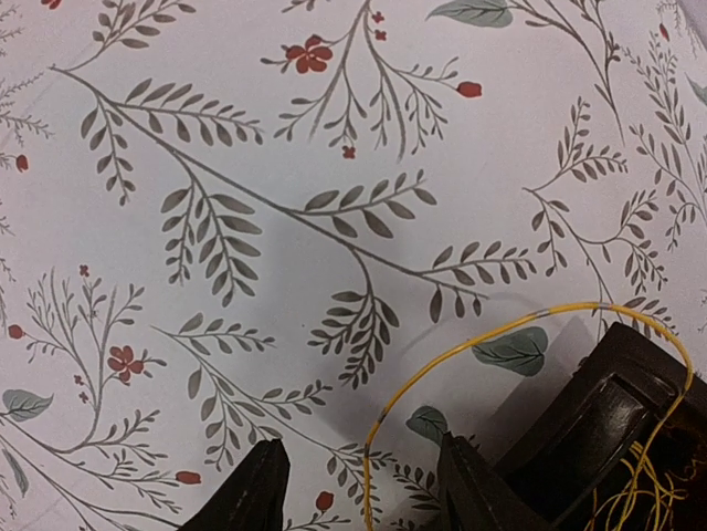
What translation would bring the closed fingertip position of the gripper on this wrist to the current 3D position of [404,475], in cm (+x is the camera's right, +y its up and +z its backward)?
(1.7, -2.4, -2.7)

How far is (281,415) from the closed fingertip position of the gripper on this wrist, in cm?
3.2

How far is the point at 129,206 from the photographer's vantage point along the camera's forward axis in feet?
0.329

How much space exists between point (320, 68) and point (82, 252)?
0.095 m

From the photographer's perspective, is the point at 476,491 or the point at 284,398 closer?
the point at 476,491

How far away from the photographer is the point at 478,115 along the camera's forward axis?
10.9cm

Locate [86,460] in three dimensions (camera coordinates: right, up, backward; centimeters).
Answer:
(-10.5, -7.7, -10.7)

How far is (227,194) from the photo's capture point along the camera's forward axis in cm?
10.3

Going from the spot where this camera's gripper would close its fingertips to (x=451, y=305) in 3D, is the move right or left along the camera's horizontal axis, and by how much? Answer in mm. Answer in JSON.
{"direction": "right", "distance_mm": 29}

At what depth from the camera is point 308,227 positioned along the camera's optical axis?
0.107 metres

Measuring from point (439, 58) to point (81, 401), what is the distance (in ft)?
0.556

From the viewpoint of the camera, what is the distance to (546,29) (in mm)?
108

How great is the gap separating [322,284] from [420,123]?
5.7 centimetres

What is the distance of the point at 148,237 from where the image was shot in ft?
0.335

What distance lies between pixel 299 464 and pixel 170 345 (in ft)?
0.192

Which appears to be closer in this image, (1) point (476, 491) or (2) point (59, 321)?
(1) point (476, 491)

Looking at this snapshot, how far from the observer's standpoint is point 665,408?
0.075 meters

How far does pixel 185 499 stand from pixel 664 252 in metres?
0.218

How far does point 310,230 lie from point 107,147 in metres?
0.071

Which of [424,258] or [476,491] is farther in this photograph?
[424,258]

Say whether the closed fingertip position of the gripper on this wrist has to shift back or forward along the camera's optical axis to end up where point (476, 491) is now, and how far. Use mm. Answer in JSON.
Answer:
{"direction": "back", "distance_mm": 29}

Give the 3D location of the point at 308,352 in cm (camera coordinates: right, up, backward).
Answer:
(-1.4, -2.7, -11.1)

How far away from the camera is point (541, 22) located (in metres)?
0.107

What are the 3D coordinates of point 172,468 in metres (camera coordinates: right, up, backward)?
(-0.065, -0.074, -0.111)

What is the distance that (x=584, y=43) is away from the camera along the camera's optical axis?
0.110m
